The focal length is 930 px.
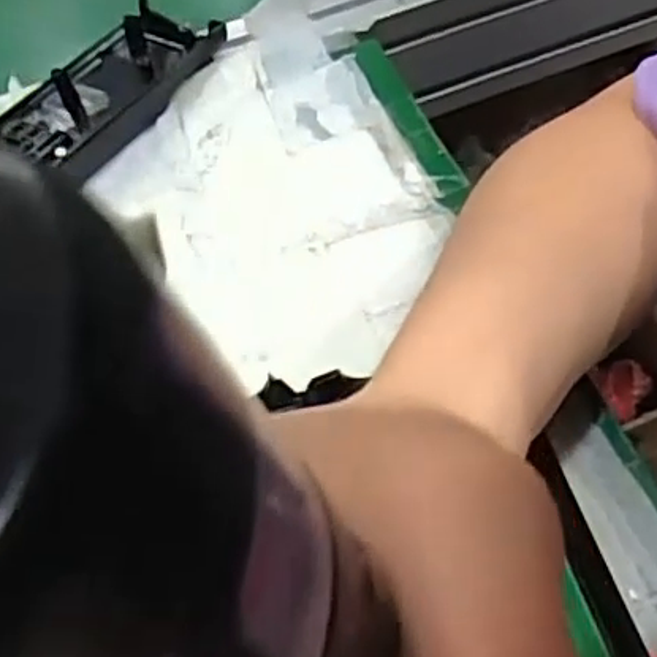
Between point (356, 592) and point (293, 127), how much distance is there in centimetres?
35.0

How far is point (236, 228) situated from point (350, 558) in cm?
30.8

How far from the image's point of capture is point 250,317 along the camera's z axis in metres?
0.369

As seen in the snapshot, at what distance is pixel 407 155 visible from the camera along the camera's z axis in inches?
16.18

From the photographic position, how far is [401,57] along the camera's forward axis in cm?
50.5

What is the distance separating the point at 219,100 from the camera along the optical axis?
1.463 feet

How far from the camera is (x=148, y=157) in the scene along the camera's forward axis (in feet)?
1.422

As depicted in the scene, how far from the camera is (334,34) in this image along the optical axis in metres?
0.473

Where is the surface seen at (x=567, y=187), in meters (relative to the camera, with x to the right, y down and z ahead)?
(0.079, -0.047, 0.296)

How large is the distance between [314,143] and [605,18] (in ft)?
0.741

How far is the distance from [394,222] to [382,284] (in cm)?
3.4

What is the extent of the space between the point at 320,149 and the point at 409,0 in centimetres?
12.2

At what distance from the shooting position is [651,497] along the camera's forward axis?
0.301 meters

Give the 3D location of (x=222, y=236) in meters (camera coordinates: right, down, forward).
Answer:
(-0.044, -0.039, 0.396)

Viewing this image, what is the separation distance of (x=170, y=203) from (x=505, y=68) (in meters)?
0.236

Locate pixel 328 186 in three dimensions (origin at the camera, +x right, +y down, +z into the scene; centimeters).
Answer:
(0.1, -6.3, 40.3)

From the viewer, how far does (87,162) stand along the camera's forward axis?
0.430 meters

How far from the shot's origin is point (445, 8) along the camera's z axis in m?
0.487
